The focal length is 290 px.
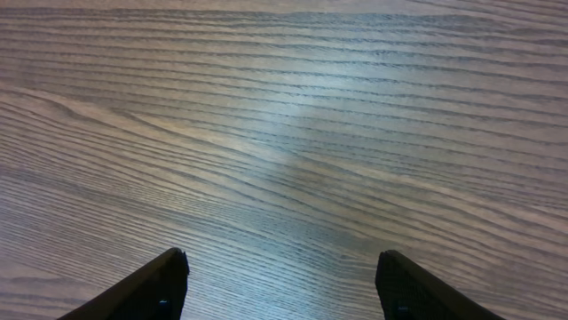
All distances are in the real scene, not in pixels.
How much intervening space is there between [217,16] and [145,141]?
0.382ft

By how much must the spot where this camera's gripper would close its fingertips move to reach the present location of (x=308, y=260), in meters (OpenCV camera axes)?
(0.022, 0.048, 0.139)

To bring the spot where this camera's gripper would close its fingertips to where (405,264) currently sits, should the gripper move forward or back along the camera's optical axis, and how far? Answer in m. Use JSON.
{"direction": "back", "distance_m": 0.017}

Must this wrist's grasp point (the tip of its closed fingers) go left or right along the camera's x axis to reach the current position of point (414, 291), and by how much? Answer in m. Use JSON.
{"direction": "right", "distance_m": 0.033}

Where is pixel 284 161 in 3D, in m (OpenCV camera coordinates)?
(0.002, 0.002, 0.227)

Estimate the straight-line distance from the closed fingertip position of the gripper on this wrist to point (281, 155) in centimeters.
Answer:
13.7

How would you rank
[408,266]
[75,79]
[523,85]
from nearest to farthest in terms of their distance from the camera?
[408,266]
[523,85]
[75,79]

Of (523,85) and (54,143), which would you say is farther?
(54,143)

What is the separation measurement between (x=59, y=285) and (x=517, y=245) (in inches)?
15.43

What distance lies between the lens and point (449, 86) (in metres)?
0.205

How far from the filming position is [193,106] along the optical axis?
0.755ft

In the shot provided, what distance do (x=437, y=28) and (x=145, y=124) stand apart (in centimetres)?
23.4

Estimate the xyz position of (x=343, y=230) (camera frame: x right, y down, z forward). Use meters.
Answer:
(0.049, 0.057, 0.227)

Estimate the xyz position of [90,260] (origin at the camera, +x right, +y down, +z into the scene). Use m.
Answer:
(-0.174, 0.092, 0.260)

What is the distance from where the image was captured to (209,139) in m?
0.232

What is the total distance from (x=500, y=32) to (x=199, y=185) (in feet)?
0.813

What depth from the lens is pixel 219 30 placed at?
0.220m

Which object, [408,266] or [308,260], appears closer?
[408,266]

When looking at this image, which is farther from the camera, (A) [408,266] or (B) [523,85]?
(B) [523,85]

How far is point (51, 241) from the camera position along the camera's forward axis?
0.263 m

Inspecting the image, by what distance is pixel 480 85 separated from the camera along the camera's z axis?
0.202 m

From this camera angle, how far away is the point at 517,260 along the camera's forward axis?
0.214 meters

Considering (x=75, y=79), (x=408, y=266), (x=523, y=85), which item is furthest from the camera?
(x=75, y=79)

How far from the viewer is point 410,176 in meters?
0.216

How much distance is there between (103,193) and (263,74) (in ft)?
0.567

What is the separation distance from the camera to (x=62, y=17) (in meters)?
0.235

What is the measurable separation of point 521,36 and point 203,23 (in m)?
0.227
